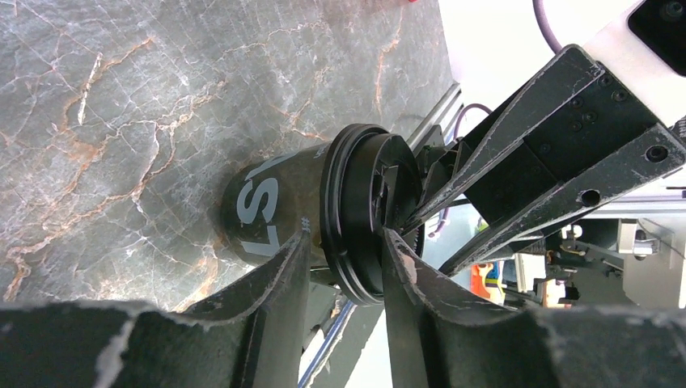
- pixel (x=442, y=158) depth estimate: 9 inches
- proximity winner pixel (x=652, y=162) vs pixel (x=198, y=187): pixel (x=652, y=162)
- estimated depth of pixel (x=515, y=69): 26 inches
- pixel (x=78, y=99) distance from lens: 6 inches
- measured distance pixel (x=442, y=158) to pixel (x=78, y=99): 8 inches
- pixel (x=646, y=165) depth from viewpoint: 6 inches
